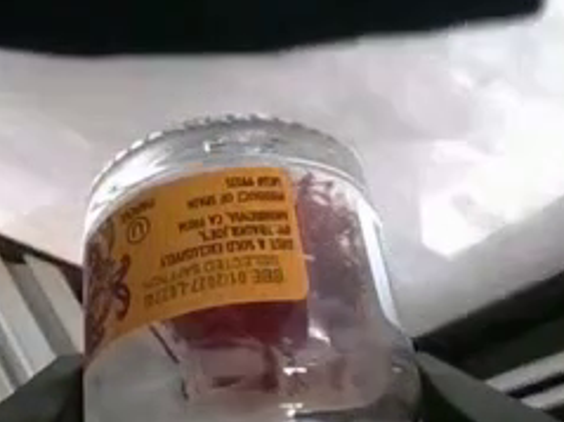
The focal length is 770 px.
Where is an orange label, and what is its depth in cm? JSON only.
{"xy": [194, 251], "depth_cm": 8.8}
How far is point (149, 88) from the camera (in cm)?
12.5
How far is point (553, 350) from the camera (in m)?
0.157
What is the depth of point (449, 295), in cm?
16.9
